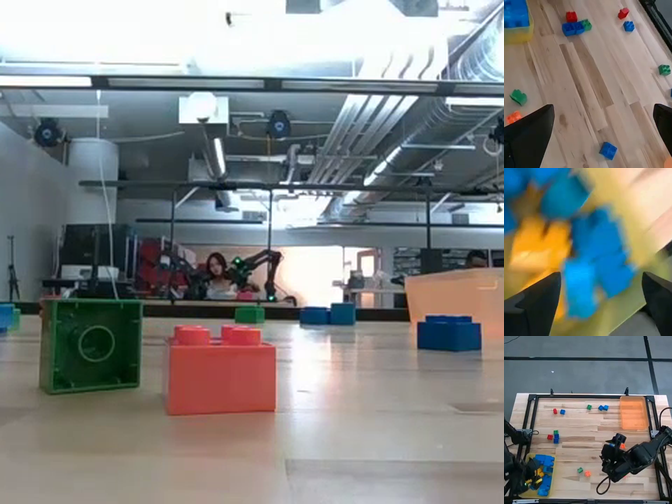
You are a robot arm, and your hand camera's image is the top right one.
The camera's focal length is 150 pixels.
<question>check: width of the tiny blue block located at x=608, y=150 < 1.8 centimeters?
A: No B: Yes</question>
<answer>A</answer>
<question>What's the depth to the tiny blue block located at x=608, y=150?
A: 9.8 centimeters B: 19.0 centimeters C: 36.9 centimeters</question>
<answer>C</answer>
